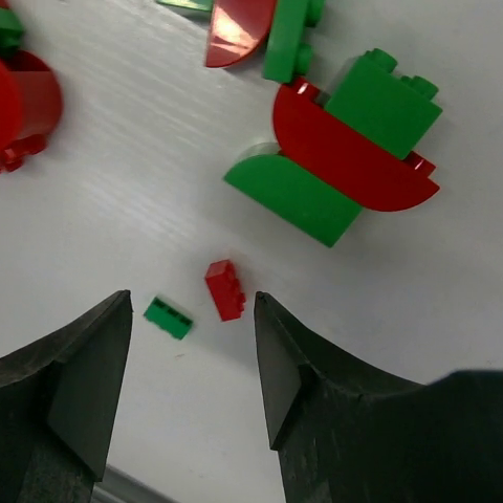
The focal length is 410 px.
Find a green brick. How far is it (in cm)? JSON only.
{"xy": [390, 109], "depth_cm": 12.9}
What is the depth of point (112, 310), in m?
0.120
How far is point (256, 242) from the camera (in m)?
0.190
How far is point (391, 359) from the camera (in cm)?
20.0
